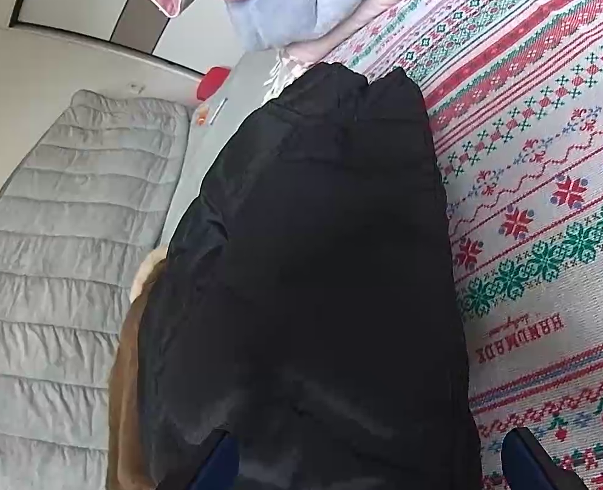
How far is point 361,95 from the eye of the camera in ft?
0.878

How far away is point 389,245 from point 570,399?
121mm

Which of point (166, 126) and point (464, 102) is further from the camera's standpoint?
point (166, 126)

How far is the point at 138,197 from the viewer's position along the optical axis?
1.144 metres

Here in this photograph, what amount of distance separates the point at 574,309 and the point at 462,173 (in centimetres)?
13.1

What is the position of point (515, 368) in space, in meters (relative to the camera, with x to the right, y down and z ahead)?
(0.112, 0.062, 0.167)

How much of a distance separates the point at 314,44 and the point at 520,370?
18.01 inches

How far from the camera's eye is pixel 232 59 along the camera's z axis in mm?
1986

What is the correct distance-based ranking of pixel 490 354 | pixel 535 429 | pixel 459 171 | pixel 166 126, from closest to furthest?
pixel 535 429 → pixel 490 354 → pixel 459 171 → pixel 166 126

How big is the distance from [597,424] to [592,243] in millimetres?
93

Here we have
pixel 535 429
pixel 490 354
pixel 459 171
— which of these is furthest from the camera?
pixel 459 171

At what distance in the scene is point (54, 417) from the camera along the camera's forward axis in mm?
668

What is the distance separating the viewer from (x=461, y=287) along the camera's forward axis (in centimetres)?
21.8

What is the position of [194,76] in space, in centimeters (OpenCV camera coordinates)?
(-65.1, -99.8, 200.4)

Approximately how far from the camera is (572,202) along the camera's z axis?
170 millimetres

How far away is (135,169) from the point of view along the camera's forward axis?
47.85 inches

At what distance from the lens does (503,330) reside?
0.597ft

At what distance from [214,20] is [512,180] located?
2.115m

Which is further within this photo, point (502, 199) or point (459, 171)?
point (459, 171)

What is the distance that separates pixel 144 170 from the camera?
4.009ft

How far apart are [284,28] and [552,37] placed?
0.939 ft

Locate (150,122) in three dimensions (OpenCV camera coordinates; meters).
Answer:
(-0.618, -0.511, 1.394)

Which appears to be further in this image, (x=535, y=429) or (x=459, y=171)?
(x=459, y=171)
